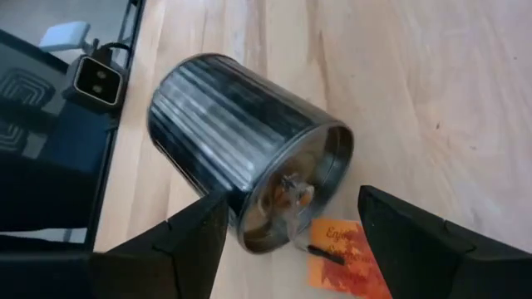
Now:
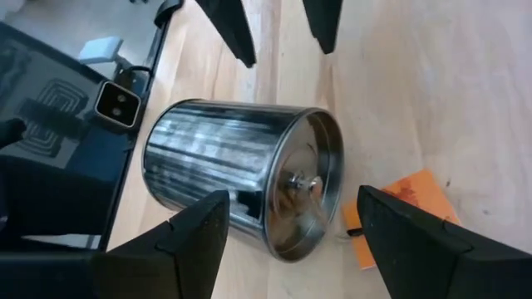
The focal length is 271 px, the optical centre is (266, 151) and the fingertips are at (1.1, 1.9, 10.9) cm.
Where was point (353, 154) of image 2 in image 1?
[347, 109]
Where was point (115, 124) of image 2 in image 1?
[96, 102]
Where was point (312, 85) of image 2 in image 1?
[303, 49]
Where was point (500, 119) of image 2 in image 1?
[484, 64]
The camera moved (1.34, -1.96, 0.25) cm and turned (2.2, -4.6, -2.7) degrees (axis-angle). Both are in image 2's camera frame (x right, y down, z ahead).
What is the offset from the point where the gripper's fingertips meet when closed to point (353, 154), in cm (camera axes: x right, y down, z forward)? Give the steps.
Same point in image 1: (347, 109)
Lens distortion: small
Without the rotation = (347, 109) rotated by (-2.2, 4.6, 2.7) degrees = (373, 123)
Parallax in y = 123 − 154 = -31 px
Pixels from centre = 123 − 151 = -28 px
Depth = (focal length × move down − pixels from centre × move ahead) ÷ parallax = (271 × (-1.96) − (-28) × 0.25) ÷ (-31) = (-531.16 − (-7)) ÷ (-31) = -524.16 ÷ (-31) = 16.9 cm
Right of the camera = (x − centre x) × depth ÷ focal length = (353 − 266) × 16.9 ÷ 271 = 5.4 cm
Down from the camera = (y − centre y) × depth ÷ focal length = (154 − 151) × 16.9 ÷ 271 = 0.2 cm
From the fingertips = (right, down, depth) − fingertips = (5.4, 0.2, 16.9) − (1.1, 1.9, 10.9) = (4.3, -1.7, 6.0) cm
Between the fingers? no
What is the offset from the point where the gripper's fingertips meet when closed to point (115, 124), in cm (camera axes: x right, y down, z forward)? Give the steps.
Same point in image 1: (96, 102)
Lens distortion: small, but the parallax is too slight for a reliable depth
Estimated depth ≈ 29.5 cm
Right of the camera ≈ -16.6 cm
Down from the camera ≈ -3.0 cm
From the fingertips = (right, down, depth) − fingertips = (-16.6, -3.0, 29.5) − (1.1, 1.9, 10.9) = (-17.7, -4.9, 18.6) cm
Between the fingers? no
